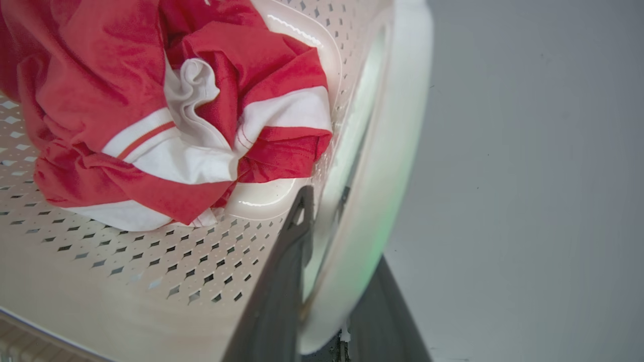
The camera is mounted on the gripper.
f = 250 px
[request] Distance from camera: which is greater, the surface at (119, 76) or the surface at (290, 146)?
[reply] the surface at (290, 146)
[request] Distance from camera: which is greater, the surface at (304, 91) or the surface at (81, 115)?
[reply] the surface at (304, 91)
[request] Distance from camera: which is greater, the surface at (108, 187) or the surface at (554, 17)?
[reply] the surface at (554, 17)
[request] The surface at (103, 40) is how far from the camera in cm? No need to be exact.
[reply] 14 cm
